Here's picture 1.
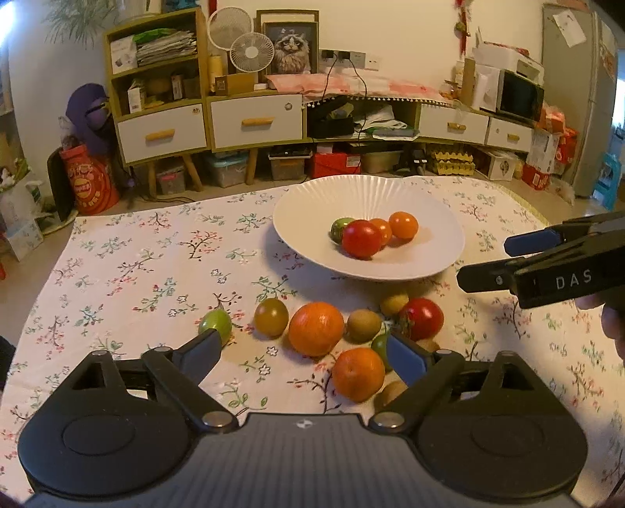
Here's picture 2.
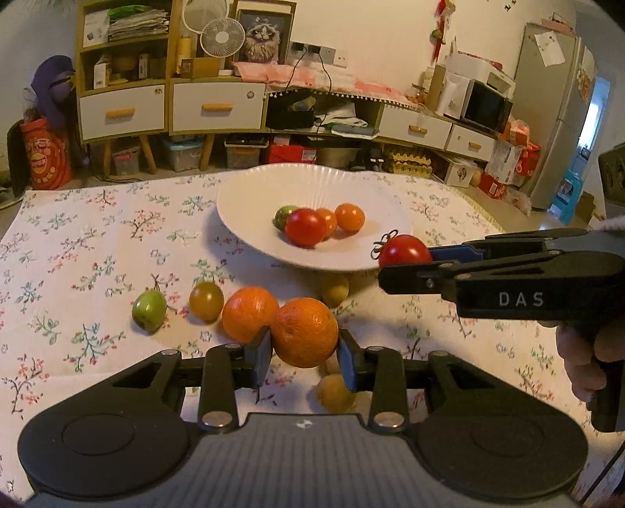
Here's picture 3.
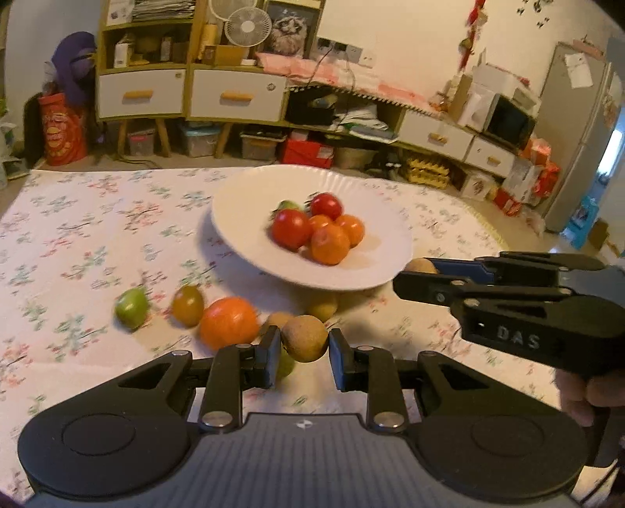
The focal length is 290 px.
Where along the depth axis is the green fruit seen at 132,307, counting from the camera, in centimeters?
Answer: 19.1
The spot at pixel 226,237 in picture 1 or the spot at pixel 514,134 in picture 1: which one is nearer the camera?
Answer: spot at pixel 226,237 in picture 1
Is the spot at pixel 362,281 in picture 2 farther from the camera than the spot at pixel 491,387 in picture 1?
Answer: Yes
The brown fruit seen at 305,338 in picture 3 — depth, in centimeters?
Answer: 14.4
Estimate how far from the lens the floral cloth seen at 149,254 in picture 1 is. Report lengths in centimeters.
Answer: 31.6
